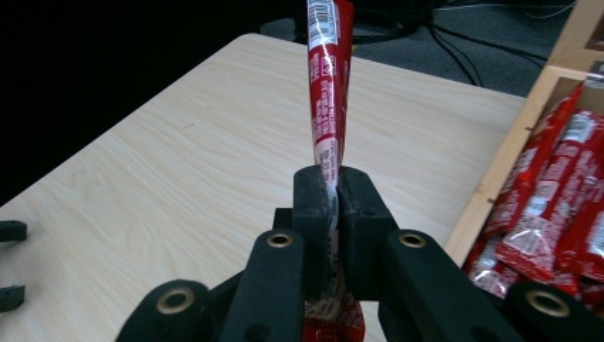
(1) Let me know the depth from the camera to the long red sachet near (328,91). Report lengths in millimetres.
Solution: 109 millimetres
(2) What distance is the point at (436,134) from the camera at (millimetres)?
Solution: 320 millimetres
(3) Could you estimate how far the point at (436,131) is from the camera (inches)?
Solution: 12.7 inches
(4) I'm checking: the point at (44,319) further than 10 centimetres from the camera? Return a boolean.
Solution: true
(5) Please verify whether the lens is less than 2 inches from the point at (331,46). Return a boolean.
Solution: false
